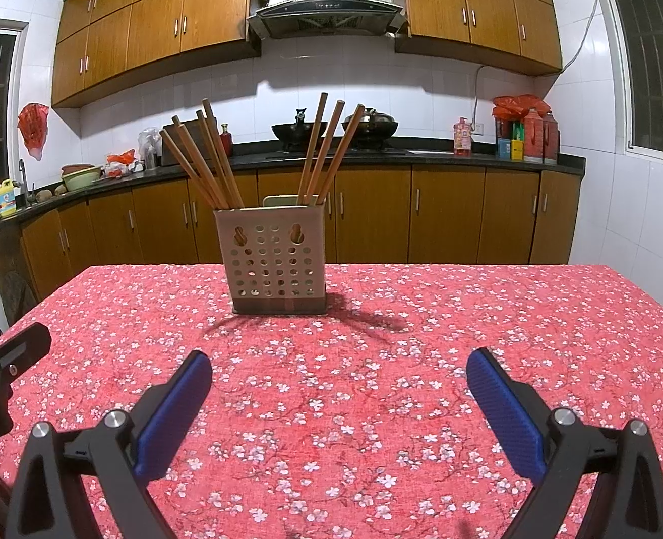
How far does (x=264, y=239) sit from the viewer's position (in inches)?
14.30

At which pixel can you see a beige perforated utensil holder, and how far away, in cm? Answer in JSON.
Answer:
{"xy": [277, 261], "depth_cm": 38.0}

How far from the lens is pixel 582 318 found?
348 millimetres

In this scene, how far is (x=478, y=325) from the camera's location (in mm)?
361

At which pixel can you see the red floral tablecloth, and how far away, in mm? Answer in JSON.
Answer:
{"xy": [392, 342], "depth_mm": 343}

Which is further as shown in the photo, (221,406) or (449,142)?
(449,142)

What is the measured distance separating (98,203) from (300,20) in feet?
5.256

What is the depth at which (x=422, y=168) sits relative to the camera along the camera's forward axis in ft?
4.713

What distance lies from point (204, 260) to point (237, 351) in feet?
4.633

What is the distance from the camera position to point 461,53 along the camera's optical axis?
1528 mm

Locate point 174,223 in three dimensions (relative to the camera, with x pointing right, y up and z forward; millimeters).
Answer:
(-854, 249, 1515)

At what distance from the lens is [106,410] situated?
22.7 centimetres

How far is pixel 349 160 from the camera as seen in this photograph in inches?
55.95

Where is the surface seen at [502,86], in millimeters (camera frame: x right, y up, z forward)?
(1241, 1342, 1722)

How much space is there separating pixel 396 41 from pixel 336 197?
3.972 feet

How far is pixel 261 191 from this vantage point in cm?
146.7

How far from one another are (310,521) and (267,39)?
2.288 metres

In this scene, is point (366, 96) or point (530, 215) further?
point (366, 96)
